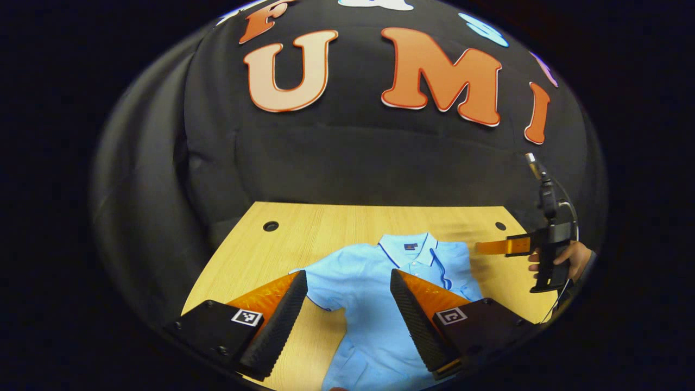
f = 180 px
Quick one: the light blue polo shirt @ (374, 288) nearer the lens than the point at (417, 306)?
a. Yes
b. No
b
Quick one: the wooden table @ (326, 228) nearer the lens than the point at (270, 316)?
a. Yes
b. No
b
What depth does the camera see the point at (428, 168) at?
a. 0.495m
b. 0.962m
a
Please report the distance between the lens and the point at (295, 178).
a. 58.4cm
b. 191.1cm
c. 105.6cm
a
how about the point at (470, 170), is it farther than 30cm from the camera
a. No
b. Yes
b
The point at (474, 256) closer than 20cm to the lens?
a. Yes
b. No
b
